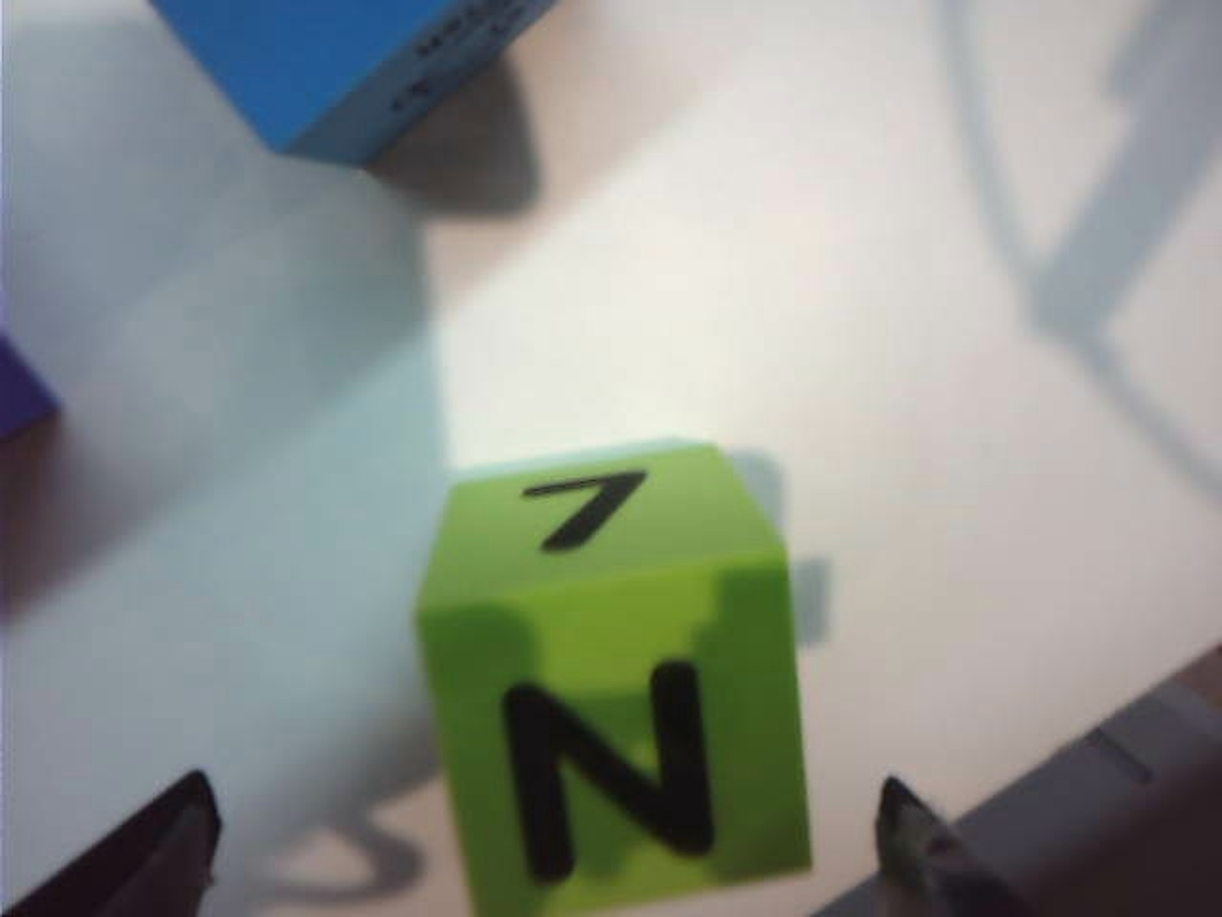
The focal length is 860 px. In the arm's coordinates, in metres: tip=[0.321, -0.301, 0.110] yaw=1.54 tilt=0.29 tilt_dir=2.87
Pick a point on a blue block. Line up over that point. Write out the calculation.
Blue block: pixel (329, 77)
Going straight down, the gripper lands at: (546, 723)
Gap right in the image: about -0.024 m
Gap up in the image: about 0.076 m
Image right, in the arm's axes = (cos(yaw), sin(yaw)) = (cos(1.54), sin(1.54)) = (0.031, 1.000)
Image up, in the arm's axes = (-sin(yaw), cos(yaw)) = (-1.000, 0.031)
Move = gap right * image right + gap up * image up = -0.024 * (0.031, 1.000) + 0.076 * (-1.000, 0.031) = (-0.077, -0.022) m
New position = tip + move = (0.321, -0.301) + (-0.077, -0.022) = (0.244, -0.323) m
Length of the move = sqrt((-0.077)^2 + (-0.022)^2) = 0.080 m
Lined up before the move (within 0.02 m)? 0.080 >= 0.02, so no
